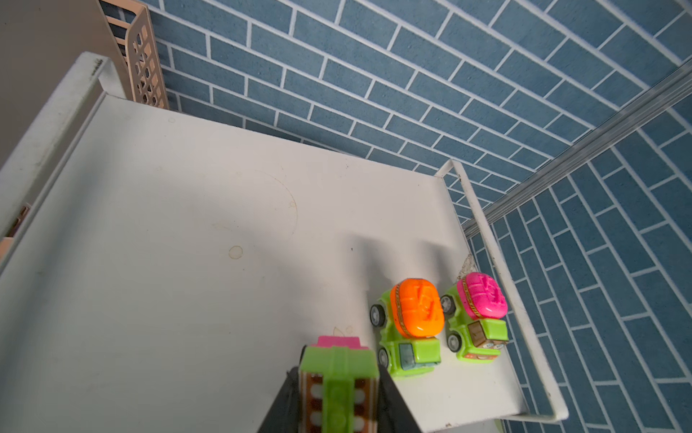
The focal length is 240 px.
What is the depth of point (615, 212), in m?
0.48
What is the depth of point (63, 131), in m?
0.12
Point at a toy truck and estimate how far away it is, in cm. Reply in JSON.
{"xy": [407, 313], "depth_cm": 12.9}
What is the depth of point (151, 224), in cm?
13.5
